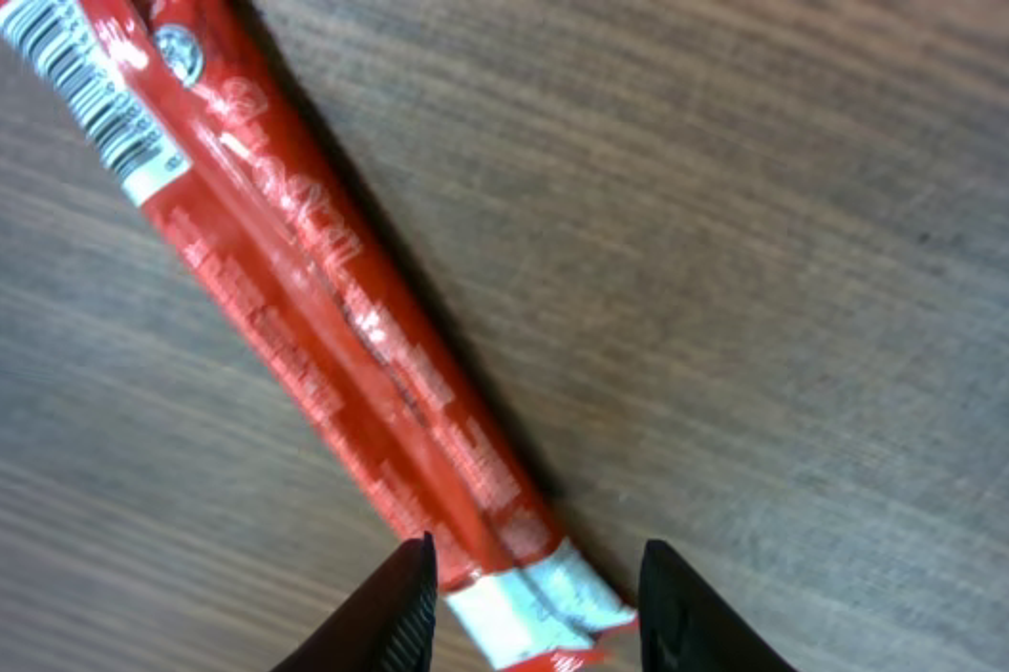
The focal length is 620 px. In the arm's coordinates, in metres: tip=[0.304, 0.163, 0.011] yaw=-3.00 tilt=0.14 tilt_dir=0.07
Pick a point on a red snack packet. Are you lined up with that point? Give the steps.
Red snack packet: pixel (157, 75)
Going straight down, the gripper lands at: (550, 497)
Error right in the picture ≈ -0.059 m
Error up in the picture ≈ 0.070 m
Picture right, in the arm's axes = (cos(yaw), sin(yaw)) = (cos(-3.00), sin(-3.00)) = (-0.990, -0.141)
Picture up, in the arm's axes = (-sin(yaw), cos(yaw)) = (0.141, -0.990)
Move = error right * picture right + error up * picture up = -0.059 * (-0.990, -0.141) + 0.070 * (0.141, -0.990) = (0.068, -0.061) m
Target = tip + move = (0.304, 0.163) + (0.068, -0.061) = (0.372, 0.102) m
Length of the move = sqrt(0.068^2 + (-0.061)^2) = 0.091 m
Lined up (within 0.02 m)? 0.091 >= 0.02, so no
